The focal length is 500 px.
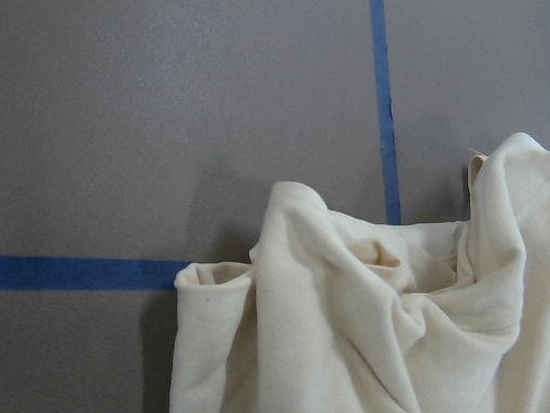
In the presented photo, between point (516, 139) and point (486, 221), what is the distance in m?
0.054

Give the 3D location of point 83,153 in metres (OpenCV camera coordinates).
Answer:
(-0.062, -0.017, 0.161)

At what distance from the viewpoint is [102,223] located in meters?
0.160

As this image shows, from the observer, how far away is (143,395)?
159 mm

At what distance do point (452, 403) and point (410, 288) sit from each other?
45 millimetres

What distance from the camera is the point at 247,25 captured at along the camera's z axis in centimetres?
20.7

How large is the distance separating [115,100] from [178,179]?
0.034 metres

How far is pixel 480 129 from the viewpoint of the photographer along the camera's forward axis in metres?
0.290

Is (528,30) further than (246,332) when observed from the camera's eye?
Yes

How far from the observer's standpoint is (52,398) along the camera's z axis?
144mm

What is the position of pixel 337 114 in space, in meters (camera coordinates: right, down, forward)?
(0.028, -0.041, 0.227)

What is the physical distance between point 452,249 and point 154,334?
5.67 inches

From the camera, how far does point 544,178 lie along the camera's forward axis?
237mm

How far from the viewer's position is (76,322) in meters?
0.151

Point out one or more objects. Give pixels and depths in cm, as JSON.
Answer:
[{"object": "shirt", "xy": [399, 352], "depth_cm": 17.4}]

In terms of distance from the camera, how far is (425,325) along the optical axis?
0.614 feet

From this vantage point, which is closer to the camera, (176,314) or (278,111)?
(176,314)
